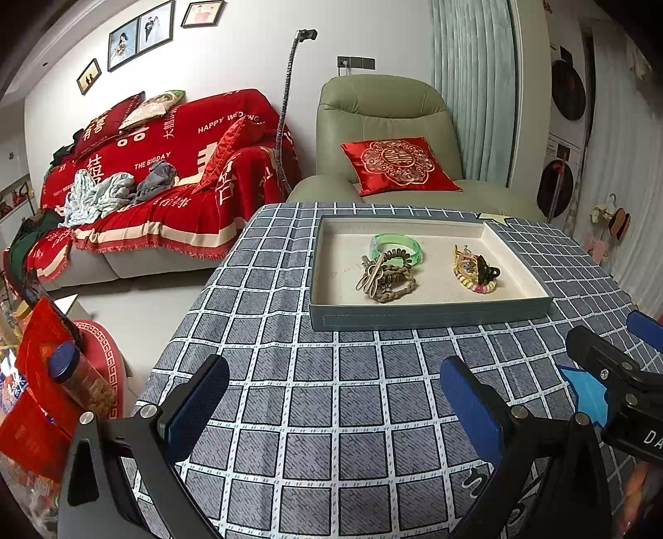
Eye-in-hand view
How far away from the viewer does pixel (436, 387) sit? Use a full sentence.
From where the picture was taken, pixel (436, 387) is about 0.194 metres away.
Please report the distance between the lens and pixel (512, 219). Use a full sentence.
Pixel (512, 219) lies at roughly 0.494 metres from the camera.
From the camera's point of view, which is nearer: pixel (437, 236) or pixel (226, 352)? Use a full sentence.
Out of pixel (437, 236) and pixel (226, 352), closest to the camera is pixel (226, 352).
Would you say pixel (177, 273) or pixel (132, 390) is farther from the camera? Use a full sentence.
Ranking pixel (177, 273) and pixel (132, 390) by depth, the farther comes out as pixel (177, 273).
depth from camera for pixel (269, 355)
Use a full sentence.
From where the picture was taken, pixel (269, 355) is about 0.226 metres away.
